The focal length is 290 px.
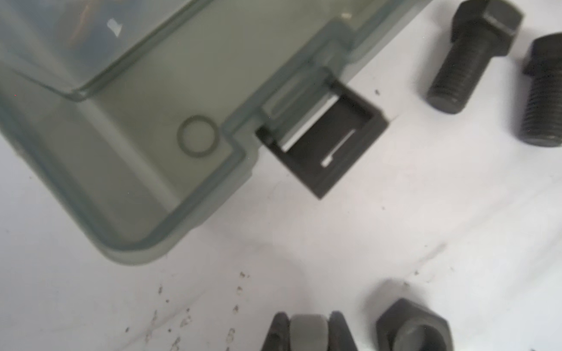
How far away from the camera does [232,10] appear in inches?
4.68

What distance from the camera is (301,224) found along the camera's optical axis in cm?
11.4

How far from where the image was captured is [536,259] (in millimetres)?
113

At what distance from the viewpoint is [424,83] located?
0.118m

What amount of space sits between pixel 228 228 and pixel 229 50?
0.066 metres

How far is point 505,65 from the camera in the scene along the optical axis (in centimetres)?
12.0

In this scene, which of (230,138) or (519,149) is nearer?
(230,138)

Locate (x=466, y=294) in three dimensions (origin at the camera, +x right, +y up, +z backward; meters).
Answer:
(0.076, -0.045, -0.112)

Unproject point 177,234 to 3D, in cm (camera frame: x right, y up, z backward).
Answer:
(-2.3, -1.2, -6.7)

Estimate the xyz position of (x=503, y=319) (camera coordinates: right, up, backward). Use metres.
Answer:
(0.091, -0.055, -0.111)

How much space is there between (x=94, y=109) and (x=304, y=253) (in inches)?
3.64

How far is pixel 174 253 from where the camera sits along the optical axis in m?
0.113

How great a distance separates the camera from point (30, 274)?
0.112m

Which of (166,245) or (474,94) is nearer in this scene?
(166,245)

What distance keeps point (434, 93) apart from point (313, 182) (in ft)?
0.239

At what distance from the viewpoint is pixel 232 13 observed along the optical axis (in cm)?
11.9

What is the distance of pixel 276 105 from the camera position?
7.1cm

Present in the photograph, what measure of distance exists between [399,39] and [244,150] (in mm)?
94

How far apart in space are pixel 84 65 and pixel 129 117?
22 mm

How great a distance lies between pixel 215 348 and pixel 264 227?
0.044m
